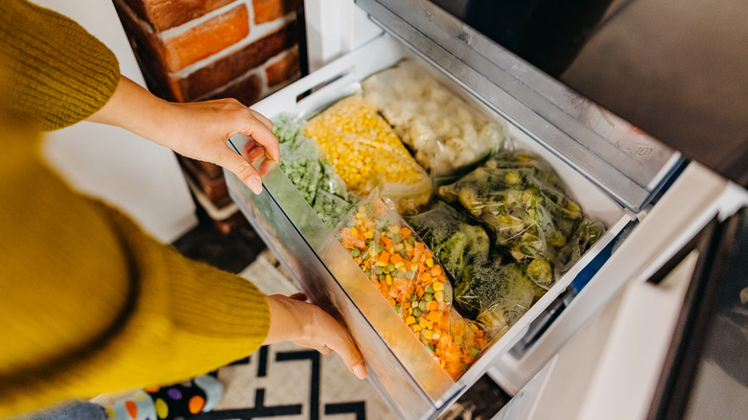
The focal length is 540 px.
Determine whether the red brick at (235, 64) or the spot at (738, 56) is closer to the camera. spot at (738, 56)
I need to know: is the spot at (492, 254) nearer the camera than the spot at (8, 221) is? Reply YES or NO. NO.
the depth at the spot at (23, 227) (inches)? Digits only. 17.3
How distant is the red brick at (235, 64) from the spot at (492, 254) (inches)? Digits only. 20.9
